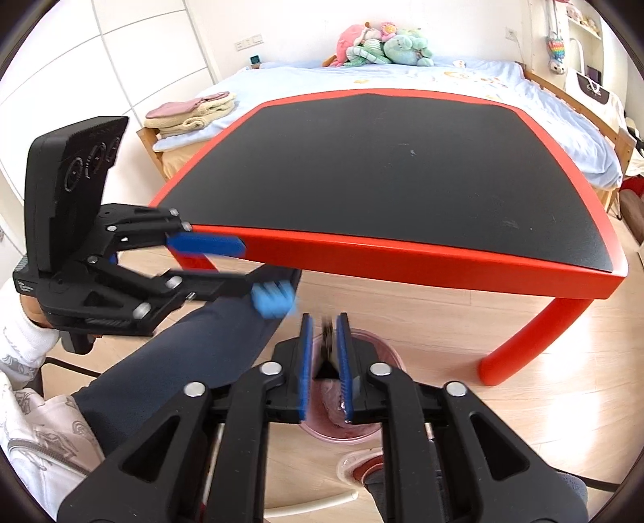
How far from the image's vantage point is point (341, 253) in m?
0.22

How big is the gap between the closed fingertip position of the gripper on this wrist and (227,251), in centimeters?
10.8

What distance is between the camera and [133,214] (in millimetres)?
159

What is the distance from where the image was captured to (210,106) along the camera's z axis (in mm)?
724

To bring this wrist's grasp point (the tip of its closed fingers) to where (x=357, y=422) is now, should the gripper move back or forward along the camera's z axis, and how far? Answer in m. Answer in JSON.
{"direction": "back", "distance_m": 0.062}

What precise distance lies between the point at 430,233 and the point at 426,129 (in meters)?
0.23

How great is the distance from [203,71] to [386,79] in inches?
61.95

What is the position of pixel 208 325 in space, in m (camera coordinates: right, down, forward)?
(-0.174, 0.099, 0.346)

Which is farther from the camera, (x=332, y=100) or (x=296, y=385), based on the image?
(x=332, y=100)

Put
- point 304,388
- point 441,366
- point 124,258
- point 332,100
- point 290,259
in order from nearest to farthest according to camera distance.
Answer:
point 304,388, point 290,259, point 332,100, point 441,366, point 124,258

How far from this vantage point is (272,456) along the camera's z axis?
18.23 inches

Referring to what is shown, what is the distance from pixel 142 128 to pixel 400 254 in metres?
1.21

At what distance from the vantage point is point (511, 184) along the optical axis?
0.701 feet

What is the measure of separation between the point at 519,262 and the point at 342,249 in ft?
0.52

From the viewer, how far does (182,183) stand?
0.37m

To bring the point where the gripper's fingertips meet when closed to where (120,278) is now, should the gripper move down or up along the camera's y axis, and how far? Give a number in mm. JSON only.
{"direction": "up", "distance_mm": 27}

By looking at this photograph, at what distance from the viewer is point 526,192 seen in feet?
0.67

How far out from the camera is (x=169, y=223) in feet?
0.55

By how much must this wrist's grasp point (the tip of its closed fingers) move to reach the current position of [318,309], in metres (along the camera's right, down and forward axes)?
(-0.007, 0.102, 0.580)

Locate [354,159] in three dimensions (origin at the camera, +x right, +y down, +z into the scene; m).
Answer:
(0.042, -0.126, 0.290)

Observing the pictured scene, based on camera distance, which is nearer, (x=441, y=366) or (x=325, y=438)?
(x=325, y=438)

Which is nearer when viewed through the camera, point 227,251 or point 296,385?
point 296,385

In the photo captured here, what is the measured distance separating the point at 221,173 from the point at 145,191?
4.547 ft

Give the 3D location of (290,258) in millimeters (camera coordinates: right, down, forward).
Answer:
(-30, -3, 245)

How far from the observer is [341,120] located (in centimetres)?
38.5

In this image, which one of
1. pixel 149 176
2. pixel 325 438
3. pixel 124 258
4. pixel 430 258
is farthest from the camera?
pixel 149 176

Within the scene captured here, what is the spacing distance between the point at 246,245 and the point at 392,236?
0.15 m
